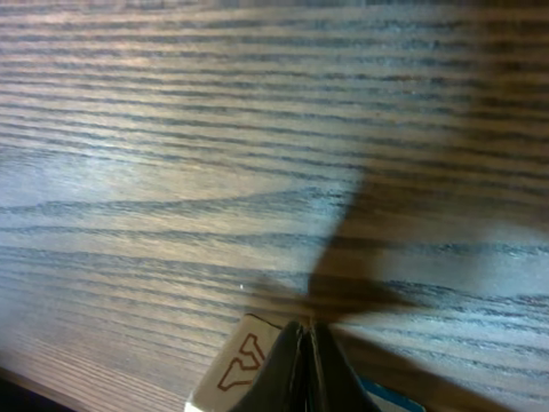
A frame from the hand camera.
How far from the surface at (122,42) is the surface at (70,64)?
~0.7 inches
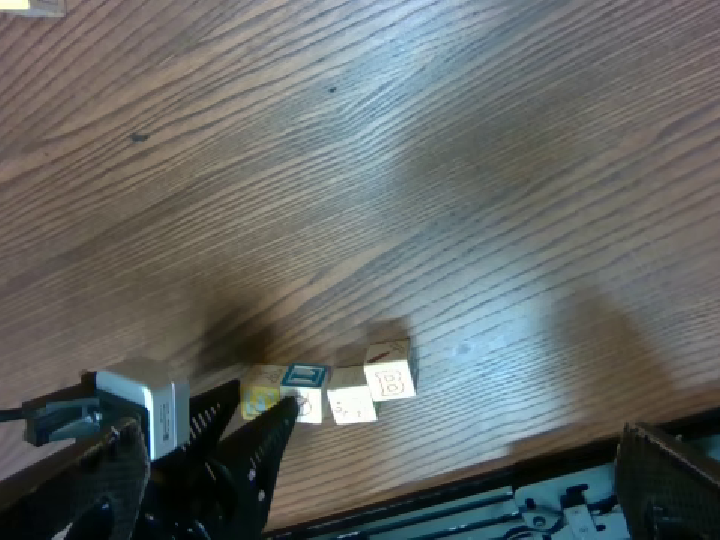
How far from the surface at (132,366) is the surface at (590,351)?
~11.2 inches
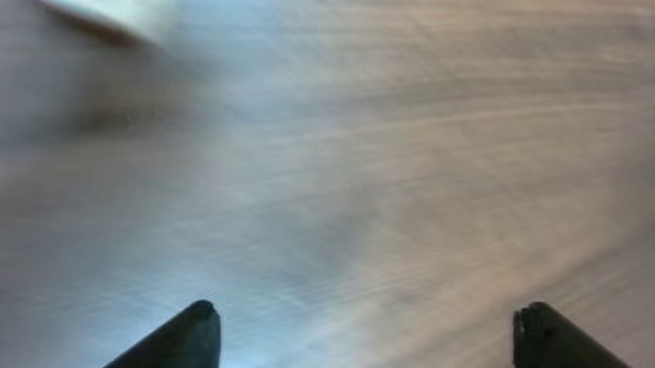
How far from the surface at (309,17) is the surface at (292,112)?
~1.3 inches
